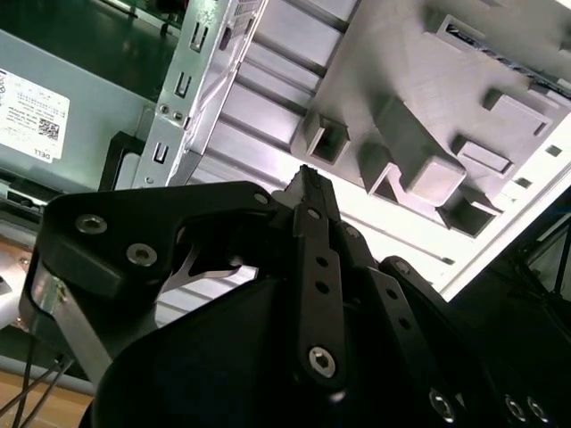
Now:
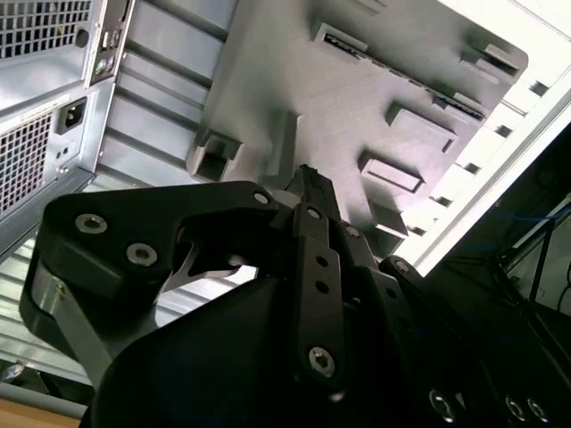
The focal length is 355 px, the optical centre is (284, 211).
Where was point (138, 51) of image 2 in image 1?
[260, 41]
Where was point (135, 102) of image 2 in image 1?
[250, 89]
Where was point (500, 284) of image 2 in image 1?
[523, 277]
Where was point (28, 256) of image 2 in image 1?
hidden
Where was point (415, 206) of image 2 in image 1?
[498, 187]
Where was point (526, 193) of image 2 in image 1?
hidden
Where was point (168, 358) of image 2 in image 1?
on the gripper
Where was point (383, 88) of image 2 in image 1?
[485, 75]
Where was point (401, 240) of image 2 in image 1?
[492, 217]
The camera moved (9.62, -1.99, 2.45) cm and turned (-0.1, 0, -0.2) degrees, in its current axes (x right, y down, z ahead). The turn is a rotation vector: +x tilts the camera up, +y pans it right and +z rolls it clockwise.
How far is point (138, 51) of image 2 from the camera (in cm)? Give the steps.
Same point in image 1: (260, 41)
Lens distortion: small
Without the rotation = (260, 41) rotated by (0.1, 0, 0.2) degrees = (261, 40)
Parallax in x = 261 - 138 = 123 px
Pixels from centre = 261 - 284 = -23 px
Depth = (focal length * move right - pixels from centre * move ahead) / parallax = (355 * 9.62 - (-23) * 2.45) / 123 = (3415.1 - (-56.35)) / 123 = 3471.45 / 123 = 28.2 cm
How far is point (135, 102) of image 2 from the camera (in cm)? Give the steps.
Same point in image 1: (250, 89)
Lens distortion: small
Without the rotation = (250, 89) rotated by (0.1, 0, 0.2) degrees = (250, 88)
Parallax in x = 250 - 135 = 115 px
Pixels from centre = 250 - 284 = -34 px
Depth = (focal length * move right - pixels from centre * move ahead) / parallax = (355 * 9.62 - (-34) * 2.45) / 115 = (3415.1 - (-83.3)) / 115 = 3498.4 / 115 = 30.4 cm
